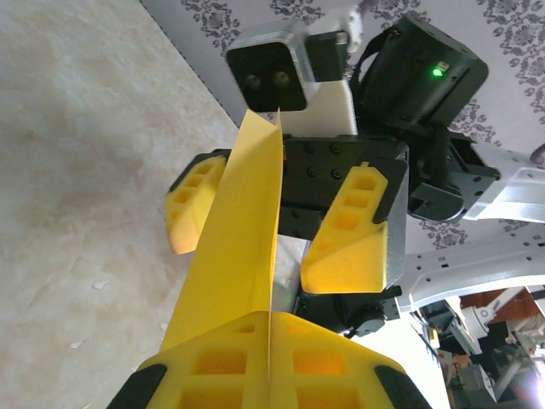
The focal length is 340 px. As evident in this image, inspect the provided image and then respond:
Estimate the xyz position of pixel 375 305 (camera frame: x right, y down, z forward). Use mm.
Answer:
(137, 123, 419)

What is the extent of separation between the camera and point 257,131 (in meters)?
0.182

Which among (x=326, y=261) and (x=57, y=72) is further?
(x=57, y=72)

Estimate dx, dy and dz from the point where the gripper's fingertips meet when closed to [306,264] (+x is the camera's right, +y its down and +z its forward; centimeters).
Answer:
(1.5, -1.2, 3.9)

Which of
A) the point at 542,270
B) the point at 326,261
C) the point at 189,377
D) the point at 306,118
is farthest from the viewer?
the point at 542,270

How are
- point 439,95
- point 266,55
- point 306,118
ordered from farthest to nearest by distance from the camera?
point 439,95 > point 306,118 > point 266,55

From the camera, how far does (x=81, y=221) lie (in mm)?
306

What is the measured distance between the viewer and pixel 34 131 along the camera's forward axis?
0.312 metres

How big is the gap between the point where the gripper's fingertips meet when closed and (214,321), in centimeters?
2.5

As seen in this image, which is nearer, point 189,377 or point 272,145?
point 189,377

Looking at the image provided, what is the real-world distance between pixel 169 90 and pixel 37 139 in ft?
0.845

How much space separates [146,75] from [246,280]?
18.73 inches

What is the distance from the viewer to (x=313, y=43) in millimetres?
161

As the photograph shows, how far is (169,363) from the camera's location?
65mm

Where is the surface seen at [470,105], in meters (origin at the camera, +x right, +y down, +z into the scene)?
(0.347, -0.174, 0.565)

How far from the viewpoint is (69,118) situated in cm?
35.1

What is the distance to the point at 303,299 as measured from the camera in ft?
1.675

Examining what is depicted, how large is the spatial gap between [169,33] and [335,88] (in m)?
0.572

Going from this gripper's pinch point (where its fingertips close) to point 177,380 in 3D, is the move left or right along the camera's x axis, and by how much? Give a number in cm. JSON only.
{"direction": "left", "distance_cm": 1.7}

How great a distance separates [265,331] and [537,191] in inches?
12.65

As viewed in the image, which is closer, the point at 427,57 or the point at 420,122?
the point at 427,57

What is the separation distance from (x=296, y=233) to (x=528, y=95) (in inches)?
21.52

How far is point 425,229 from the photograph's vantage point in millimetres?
711

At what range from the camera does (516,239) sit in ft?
1.298

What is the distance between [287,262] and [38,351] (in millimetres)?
377

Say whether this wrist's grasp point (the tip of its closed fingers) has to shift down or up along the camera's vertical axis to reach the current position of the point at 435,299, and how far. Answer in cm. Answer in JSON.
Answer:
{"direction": "down", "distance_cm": 7.8}

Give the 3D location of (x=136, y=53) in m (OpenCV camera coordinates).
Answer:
(-0.200, -0.236, 0.510)
